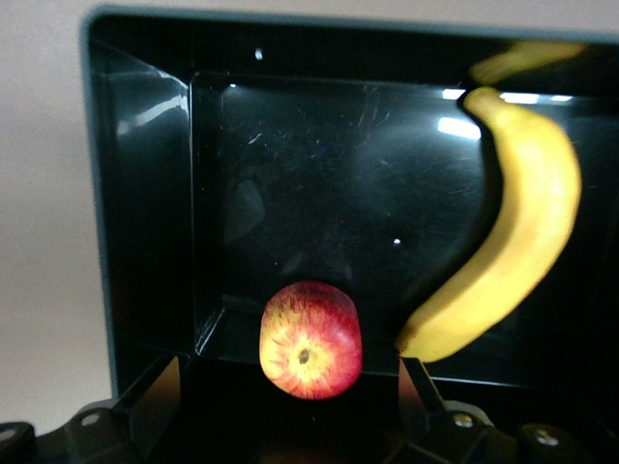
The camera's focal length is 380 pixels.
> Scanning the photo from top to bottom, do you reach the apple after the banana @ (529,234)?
Yes.
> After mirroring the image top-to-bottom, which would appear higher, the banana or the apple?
The apple.
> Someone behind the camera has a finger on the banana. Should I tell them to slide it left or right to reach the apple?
Left.
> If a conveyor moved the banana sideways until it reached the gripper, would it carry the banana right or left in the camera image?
Left.
